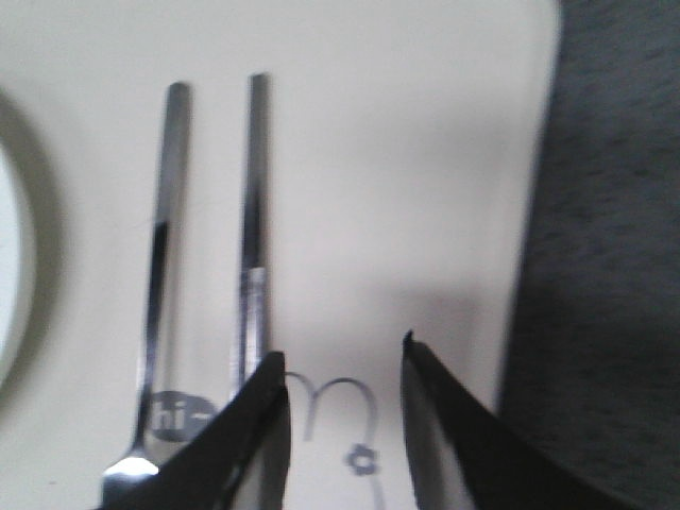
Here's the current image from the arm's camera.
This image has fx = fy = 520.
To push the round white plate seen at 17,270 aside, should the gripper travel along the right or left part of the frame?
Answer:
left
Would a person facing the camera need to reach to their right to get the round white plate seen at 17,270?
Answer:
yes
